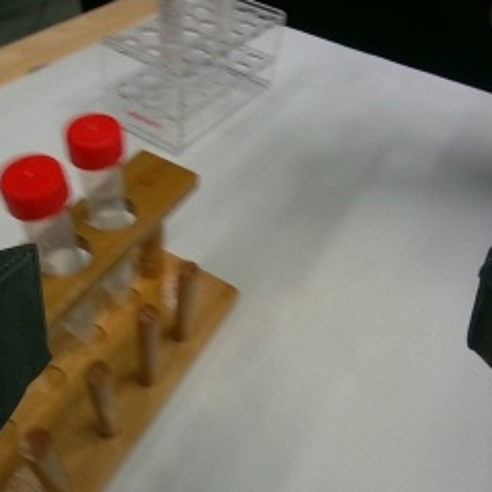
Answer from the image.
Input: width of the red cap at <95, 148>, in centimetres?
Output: 1.9 cm.
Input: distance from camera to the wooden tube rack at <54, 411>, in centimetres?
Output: 20.5 cm.
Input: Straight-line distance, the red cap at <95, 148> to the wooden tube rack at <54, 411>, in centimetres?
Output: 12.6 cm.
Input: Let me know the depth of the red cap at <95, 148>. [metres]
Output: 0.153 m.
